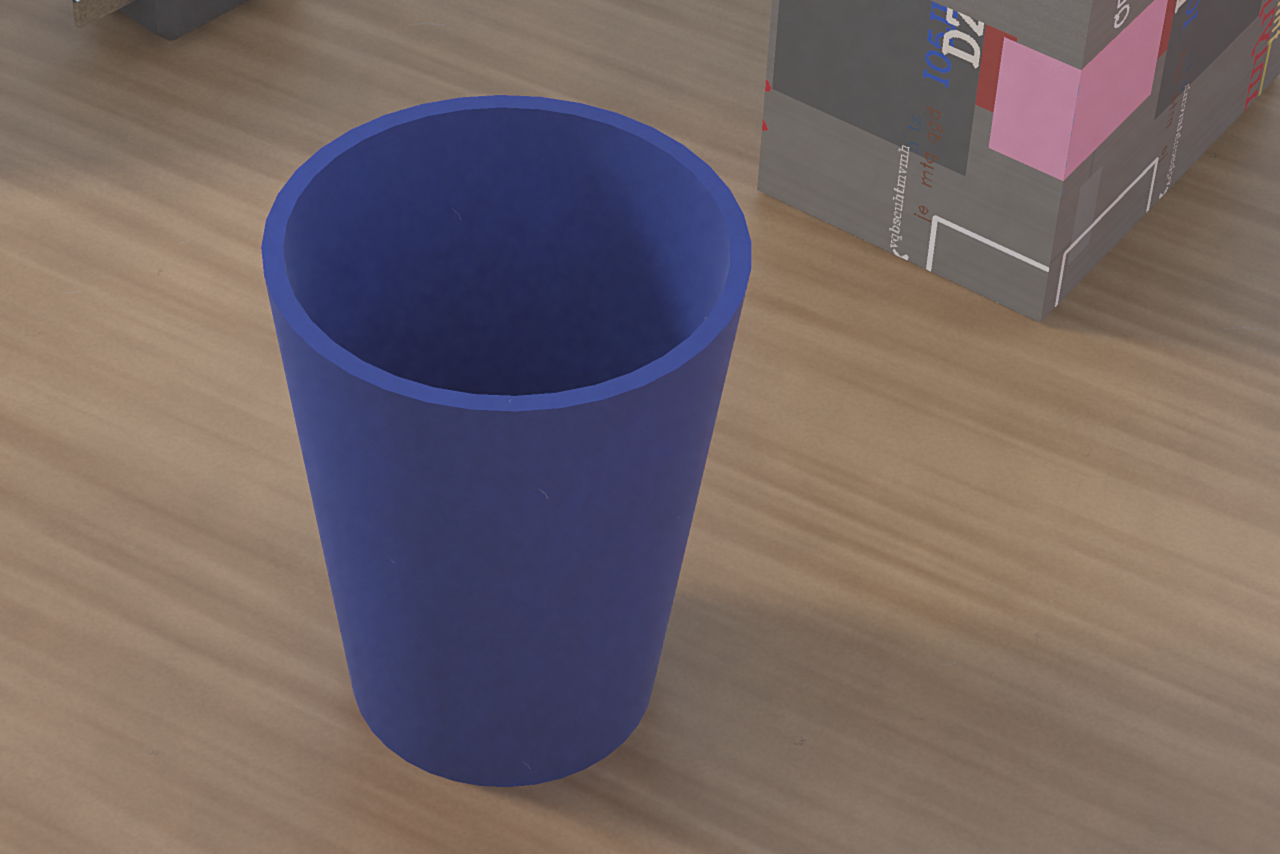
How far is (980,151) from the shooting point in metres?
0.56

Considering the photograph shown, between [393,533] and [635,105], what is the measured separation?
0.610 feet

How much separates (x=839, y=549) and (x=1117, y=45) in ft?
0.32

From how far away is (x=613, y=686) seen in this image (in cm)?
47.8

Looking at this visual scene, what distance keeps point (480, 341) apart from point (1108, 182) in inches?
5.33

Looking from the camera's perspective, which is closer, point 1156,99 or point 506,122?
point 506,122

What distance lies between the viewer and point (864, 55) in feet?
1.83

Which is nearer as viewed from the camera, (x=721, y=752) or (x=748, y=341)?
(x=721, y=752)

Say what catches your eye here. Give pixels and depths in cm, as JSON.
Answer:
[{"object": "cup", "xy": [503, 501], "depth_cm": 43.4}]

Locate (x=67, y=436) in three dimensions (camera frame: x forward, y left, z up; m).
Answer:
(0.540, 0.097, -0.002)

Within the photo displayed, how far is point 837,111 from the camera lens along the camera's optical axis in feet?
1.87

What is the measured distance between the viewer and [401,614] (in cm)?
46.0

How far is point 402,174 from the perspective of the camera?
469mm

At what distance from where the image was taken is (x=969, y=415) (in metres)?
0.55

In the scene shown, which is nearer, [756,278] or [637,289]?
[637,289]

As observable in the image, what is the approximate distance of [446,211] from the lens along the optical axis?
476 millimetres

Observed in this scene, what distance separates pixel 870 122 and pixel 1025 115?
3.4 cm

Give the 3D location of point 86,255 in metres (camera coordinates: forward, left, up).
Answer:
(0.574, 0.099, 0.031)
